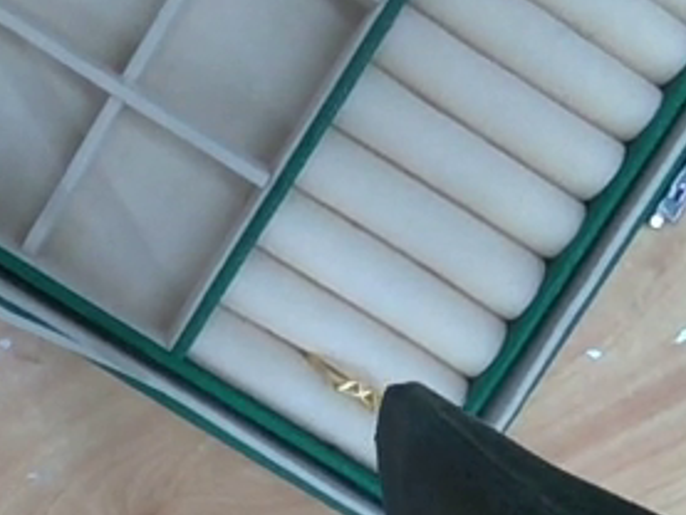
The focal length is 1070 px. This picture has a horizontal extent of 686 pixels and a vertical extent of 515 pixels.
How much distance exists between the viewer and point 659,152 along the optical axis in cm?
26.0

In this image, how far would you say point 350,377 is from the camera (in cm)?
25.9

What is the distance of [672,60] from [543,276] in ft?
0.185

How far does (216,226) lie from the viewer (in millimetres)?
256

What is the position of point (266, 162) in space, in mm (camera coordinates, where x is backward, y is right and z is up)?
(-256, -19, 23)

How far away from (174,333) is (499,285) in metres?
0.076

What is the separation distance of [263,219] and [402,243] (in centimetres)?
3.3

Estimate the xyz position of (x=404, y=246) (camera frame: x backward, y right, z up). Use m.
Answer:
(-0.258, 0.013, 0.003)

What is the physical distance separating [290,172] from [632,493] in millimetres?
152

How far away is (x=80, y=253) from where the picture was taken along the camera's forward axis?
0.254 m

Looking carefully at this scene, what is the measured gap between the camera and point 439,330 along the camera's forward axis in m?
0.260

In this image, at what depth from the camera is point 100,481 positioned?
1.005 feet

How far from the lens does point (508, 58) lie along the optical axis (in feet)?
0.845

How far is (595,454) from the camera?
0.328 meters

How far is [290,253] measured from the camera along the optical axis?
0.833 feet

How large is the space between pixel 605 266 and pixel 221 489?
0.126 m

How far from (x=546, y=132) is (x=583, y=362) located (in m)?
0.090

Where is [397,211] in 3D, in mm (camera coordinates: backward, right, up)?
(-257, 11, 11)
